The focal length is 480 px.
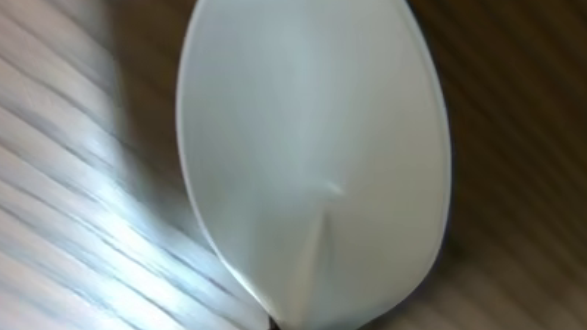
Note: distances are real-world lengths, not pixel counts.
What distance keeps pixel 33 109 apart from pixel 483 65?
0.219 ft

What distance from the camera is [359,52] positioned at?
0.068 m

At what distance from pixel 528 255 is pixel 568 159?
2.0 centimetres

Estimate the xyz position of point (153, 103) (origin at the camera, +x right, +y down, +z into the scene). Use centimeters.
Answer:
(-2.1, -0.9, 7.2)

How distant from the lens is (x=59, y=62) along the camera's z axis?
69 millimetres

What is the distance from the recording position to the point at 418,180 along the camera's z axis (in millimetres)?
79

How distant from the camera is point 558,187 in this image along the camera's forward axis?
0.079 metres

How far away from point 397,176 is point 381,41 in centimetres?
2.2

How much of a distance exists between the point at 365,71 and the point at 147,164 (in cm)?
3.7

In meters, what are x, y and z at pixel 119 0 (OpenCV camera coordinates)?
(-0.023, -0.022, 0.065)

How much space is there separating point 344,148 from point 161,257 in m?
0.039

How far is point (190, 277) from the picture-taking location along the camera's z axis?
8.8 centimetres

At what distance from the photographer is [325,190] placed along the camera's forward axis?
78 mm

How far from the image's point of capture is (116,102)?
0.236 ft

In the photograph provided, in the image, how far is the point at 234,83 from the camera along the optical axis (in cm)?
7.0

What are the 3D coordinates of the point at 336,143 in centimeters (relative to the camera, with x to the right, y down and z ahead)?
(0.7, -0.3, 7.4)

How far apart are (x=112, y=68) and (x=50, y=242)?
35mm

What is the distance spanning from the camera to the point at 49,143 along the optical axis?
7.5 centimetres
